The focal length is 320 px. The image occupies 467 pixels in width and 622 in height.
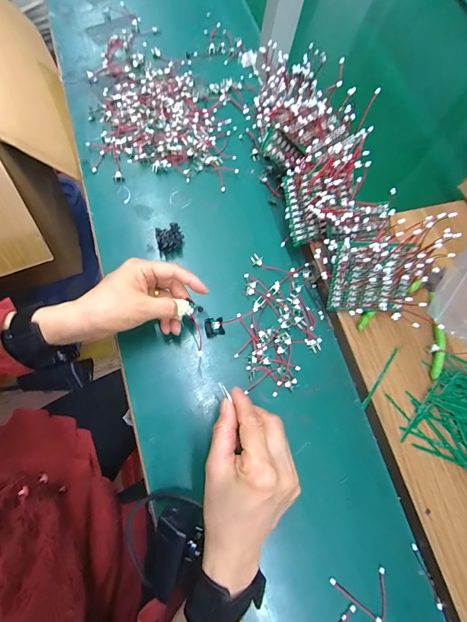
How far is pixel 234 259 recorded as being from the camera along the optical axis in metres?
0.41

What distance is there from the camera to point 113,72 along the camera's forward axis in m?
0.48

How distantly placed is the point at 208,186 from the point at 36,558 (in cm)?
43.9

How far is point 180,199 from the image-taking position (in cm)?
43.5

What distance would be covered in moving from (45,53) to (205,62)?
0.36 meters

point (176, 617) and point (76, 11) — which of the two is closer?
point (176, 617)

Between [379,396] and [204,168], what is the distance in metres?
0.38

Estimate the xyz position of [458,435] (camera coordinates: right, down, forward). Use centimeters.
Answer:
(24.6, 13.6, 34.7)

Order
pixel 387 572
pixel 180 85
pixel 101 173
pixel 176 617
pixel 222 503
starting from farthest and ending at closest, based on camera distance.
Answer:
pixel 180 85, pixel 101 173, pixel 387 572, pixel 176 617, pixel 222 503

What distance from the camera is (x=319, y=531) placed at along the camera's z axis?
33.5 cm

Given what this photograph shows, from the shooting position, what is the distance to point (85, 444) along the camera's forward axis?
1.547 feet

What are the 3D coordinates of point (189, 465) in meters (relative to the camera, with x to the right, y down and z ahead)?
(-0.046, 0.162, 0.332)

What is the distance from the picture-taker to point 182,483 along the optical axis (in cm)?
32.3

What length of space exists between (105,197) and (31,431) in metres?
0.34

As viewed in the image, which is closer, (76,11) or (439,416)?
(439,416)

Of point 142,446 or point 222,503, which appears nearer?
point 222,503

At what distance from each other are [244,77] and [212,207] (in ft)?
0.86

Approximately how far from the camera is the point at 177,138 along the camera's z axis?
0.45 m

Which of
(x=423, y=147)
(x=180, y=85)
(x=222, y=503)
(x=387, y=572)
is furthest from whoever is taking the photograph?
(x=423, y=147)

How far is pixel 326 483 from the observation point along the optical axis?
1.139ft

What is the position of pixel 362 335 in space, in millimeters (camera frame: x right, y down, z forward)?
(151, 28, 371)

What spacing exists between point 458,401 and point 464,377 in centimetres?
3.0

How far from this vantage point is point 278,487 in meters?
0.24
